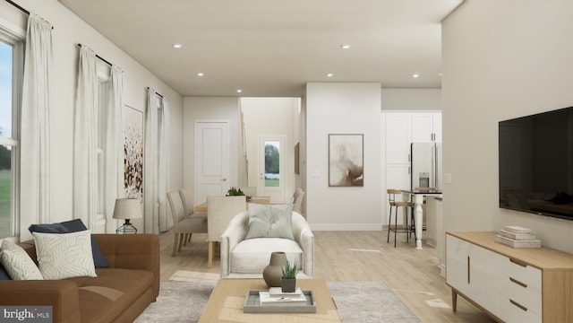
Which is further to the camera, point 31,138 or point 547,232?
point 31,138

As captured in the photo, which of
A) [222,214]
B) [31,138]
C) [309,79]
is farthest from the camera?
[309,79]

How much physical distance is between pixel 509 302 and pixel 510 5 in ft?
7.53

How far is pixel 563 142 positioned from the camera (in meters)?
2.70

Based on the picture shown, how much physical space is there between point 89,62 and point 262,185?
31.4ft

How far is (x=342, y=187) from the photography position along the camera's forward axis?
8.16 m

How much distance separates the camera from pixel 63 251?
3.03 metres

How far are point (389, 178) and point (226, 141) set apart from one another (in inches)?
147

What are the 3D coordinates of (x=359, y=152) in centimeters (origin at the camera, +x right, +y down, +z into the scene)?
(141, -18, 817)

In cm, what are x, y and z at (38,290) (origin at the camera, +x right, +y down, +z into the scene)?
(-125, 65, 214)

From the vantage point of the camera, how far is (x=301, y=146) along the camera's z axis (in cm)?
998

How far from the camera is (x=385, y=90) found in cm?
877

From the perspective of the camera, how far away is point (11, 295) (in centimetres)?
216

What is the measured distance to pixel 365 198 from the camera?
8.17 m

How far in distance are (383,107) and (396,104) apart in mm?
269

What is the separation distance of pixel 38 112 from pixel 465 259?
3681 millimetres

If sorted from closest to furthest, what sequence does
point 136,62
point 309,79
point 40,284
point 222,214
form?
1. point 40,284
2. point 222,214
3. point 136,62
4. point 309,79

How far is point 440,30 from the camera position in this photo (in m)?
5.11

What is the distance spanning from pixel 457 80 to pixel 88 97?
12.8ft

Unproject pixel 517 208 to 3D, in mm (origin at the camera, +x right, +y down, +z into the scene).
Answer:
(1754, 358, 3229)

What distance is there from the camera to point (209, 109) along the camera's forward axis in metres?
9.73

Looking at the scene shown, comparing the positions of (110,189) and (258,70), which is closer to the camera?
(110,189)

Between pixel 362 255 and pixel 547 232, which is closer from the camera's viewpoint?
pixel 547 232
